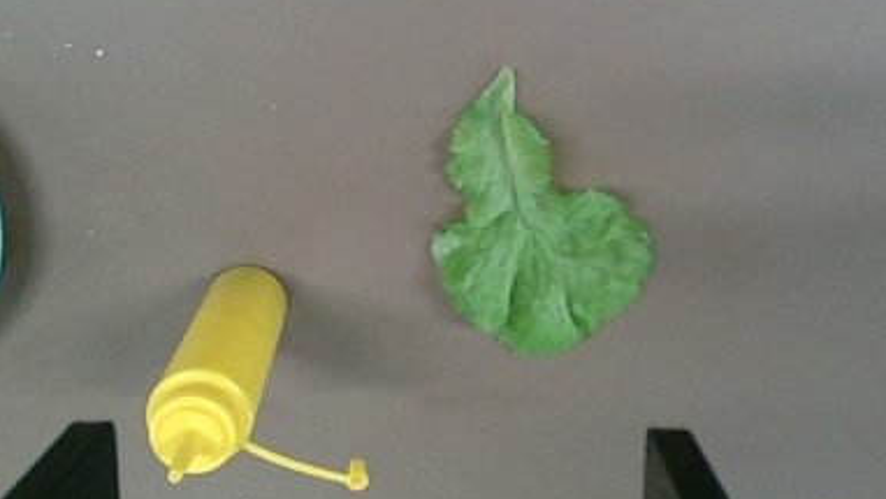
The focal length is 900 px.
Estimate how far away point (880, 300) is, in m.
0.549
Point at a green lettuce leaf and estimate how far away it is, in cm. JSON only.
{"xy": [532, 237], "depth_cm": 52.0}
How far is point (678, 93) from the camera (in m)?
0.518
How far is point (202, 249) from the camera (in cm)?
53.2
